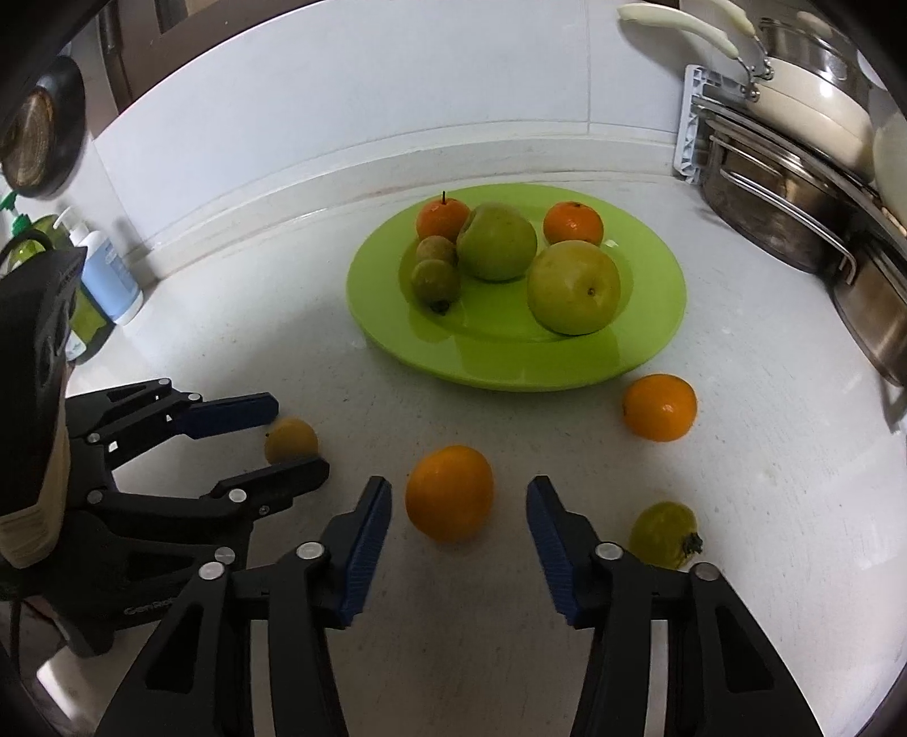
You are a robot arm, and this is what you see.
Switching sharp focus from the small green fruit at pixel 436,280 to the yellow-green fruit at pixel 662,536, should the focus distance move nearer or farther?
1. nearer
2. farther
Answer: 1. nearer
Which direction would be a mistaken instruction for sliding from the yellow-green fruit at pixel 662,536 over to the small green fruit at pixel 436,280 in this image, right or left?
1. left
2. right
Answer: 2. right
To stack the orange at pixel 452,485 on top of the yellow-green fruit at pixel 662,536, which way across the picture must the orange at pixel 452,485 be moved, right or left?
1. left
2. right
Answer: 2. right
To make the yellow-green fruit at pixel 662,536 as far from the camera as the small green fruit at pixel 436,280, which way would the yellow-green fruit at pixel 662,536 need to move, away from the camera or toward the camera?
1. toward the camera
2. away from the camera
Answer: 2. away from the camera
